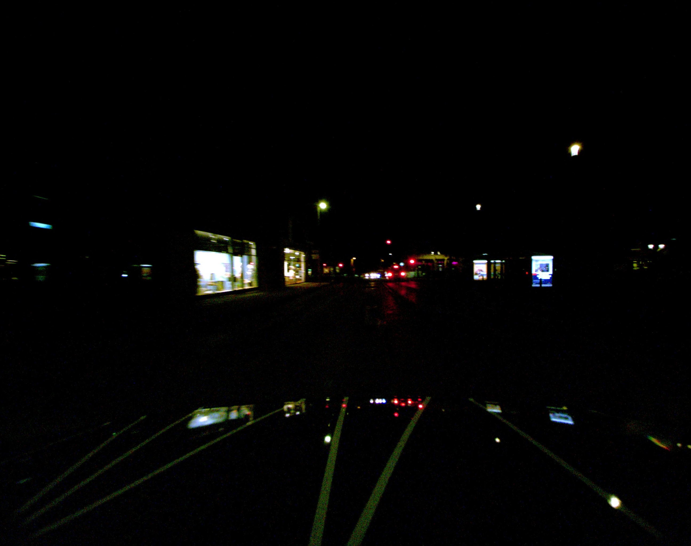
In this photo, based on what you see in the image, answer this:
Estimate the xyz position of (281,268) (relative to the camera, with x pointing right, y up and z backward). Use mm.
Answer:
(-5850, 647, -21816)

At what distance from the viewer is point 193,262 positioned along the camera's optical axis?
11.6 meters

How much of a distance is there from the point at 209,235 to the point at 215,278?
249 cm

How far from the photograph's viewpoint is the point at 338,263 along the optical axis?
197ft

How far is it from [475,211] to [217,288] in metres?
47.4

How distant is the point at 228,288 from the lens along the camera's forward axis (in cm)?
1555

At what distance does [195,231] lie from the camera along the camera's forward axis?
11604 millimetres

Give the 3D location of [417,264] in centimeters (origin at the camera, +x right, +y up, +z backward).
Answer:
(1330, 217, -4569)

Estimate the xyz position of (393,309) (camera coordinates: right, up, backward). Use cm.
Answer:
(194, -138, -999)

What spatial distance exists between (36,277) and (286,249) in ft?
48.4

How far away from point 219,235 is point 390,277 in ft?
68.2

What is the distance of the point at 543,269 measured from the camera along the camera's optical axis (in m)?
14.9

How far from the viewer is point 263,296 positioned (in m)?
14.9

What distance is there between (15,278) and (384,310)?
1616cm

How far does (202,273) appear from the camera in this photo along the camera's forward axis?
1326 centimetres

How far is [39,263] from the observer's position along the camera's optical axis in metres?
11.4

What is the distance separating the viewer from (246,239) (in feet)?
52.9

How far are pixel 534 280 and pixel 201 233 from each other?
64.3 ft
